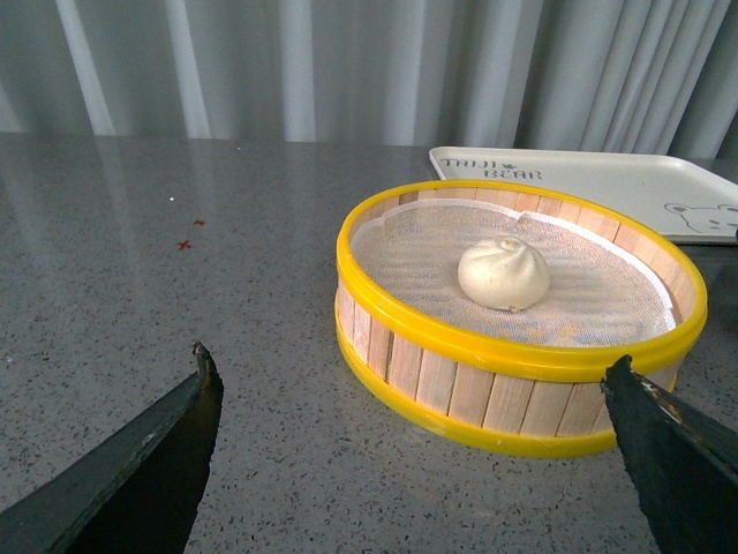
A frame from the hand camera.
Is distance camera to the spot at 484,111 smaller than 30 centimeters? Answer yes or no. No
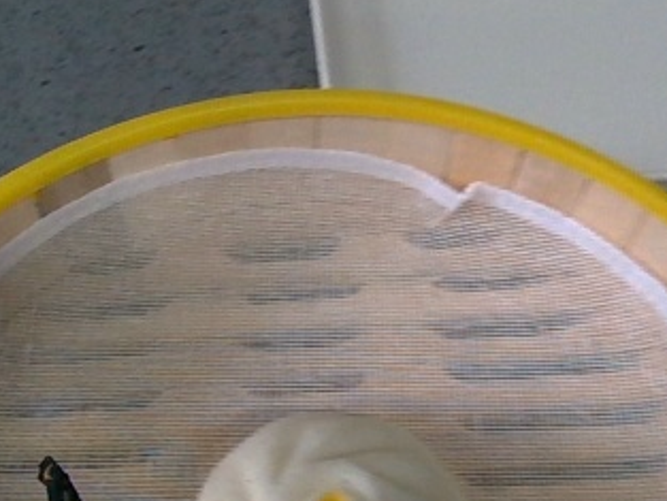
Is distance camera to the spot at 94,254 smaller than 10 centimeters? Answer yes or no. No
